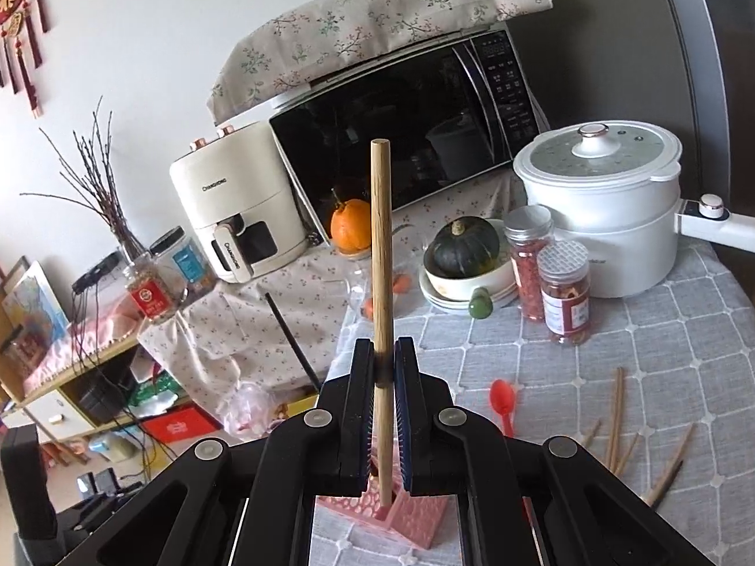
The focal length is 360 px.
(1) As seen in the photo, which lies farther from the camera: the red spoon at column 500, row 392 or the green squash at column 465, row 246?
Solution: green squash
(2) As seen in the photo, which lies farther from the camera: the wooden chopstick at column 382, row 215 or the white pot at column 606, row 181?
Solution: white pot
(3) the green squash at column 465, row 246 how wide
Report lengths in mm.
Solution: 100
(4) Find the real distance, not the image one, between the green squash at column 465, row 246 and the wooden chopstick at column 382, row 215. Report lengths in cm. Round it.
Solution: 38
